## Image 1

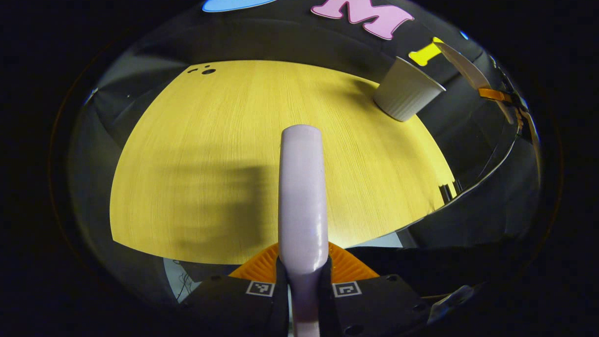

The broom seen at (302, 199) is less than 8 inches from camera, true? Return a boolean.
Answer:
True
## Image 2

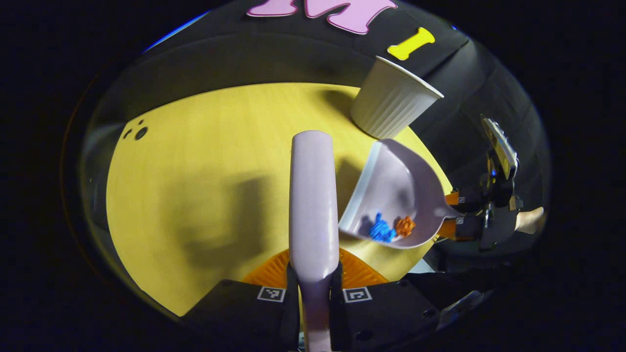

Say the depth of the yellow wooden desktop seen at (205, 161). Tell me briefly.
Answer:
Looks like 8.7 inches.
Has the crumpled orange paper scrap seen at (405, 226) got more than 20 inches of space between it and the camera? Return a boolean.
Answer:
False
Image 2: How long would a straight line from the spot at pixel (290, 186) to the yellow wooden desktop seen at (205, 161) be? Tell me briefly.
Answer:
Roughly 7.7 inches in a straight line.
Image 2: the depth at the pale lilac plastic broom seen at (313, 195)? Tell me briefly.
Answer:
About 4.4 inches from the camera.
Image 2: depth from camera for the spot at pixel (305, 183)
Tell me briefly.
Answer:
The spot at pixel (305, 183) sits about 4.6 inches away.
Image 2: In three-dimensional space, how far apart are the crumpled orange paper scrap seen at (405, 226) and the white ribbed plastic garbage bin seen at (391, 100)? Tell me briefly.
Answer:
~10.4 inches
